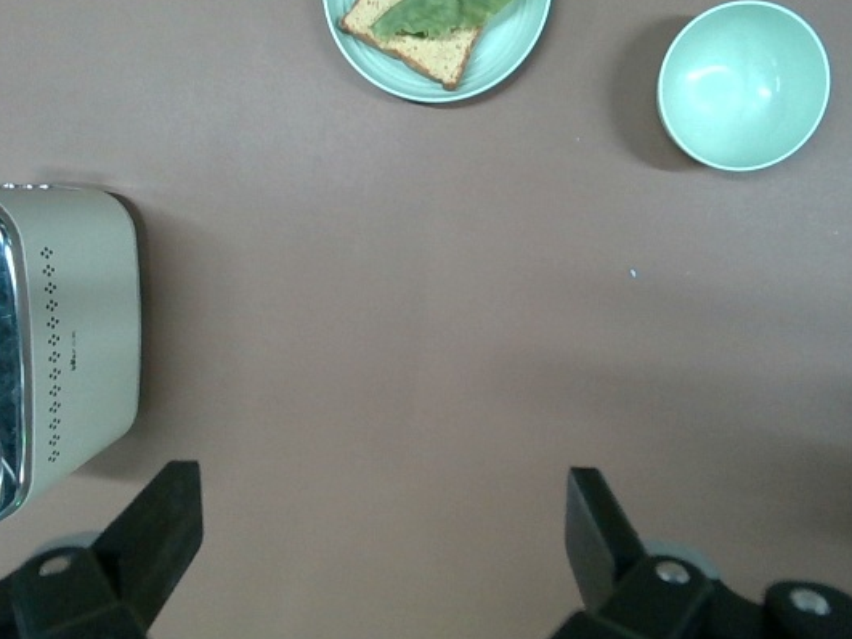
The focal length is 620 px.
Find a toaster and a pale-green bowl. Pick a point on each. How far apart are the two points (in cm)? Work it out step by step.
Toaster: pixel (21, 270), depth: about 43.4 cm
Pale-green bowl: pixel (745, 77), depth: about 53.3 cm
Offset across the image: about 58.5 cm
Depth offset = 53.3 - 43.4 = 9.9 cm
Distance = sqrt(offset across the image^2 + depth offset^2) = sqrt(58.5^2 + 9.9^2) = 59.3 cm
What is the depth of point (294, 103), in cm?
57.6
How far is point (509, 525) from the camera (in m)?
0.603
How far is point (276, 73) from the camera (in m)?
0.574
